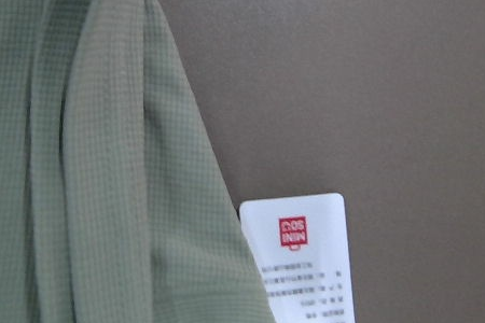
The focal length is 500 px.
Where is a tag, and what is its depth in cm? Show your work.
Position in the image: (295, 236)
Endpoints: (267, 291), (350, 283)
Size in pixels = √((350 − 267)² + (291 − 283)²) = 83 px
Real size ≈ 3.2 cm
Distance = focal length × real size / size in pixels = 500 × 3.2 / 83 = 19.3 cm
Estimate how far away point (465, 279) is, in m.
0.20
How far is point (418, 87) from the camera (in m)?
0.20
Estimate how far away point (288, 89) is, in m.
0.19
